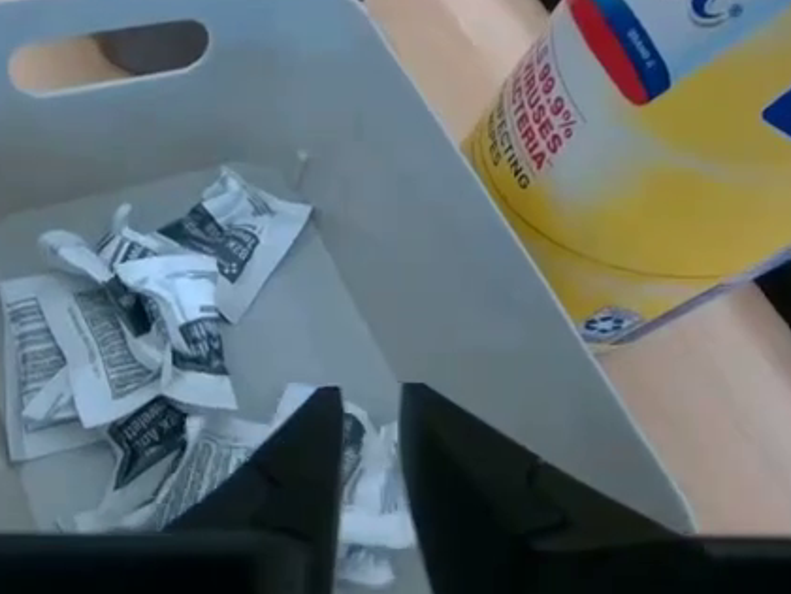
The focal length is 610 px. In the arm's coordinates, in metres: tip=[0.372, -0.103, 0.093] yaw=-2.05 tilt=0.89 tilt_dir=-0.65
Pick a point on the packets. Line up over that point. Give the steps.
Packets: at (147, 346)
Where the gripper would land: (280, 506)
Gap right in the picture ≈ -0.045 m
Gap up in the picture ≈ 0.039 m
Picture right, in the arm's axes = (cos(yaw), sin(yaw)) = (cos(-2.05), sin(-2.05)) = (-0.461, -0.887)
Picture up, in the arm's axes = (-sin(yaw), cos(yaw)) = (0.887, -0.461)
Move = gap right × picture right + gap up × picture up = -0.045 × (-0.461, -0.887) + 0.039 × (0.887, -0.461) = (0.055, 0.022) m
Goal = tip + move = (0.372, -0.103) + (0.055, 0.022) = (0.427, -0.081) m
Distance to move = √(0.055² + 0.022²) = 0.059 m
Lined up before the move (within 0.02 m)? 0.059 ≥ 0.02, so no
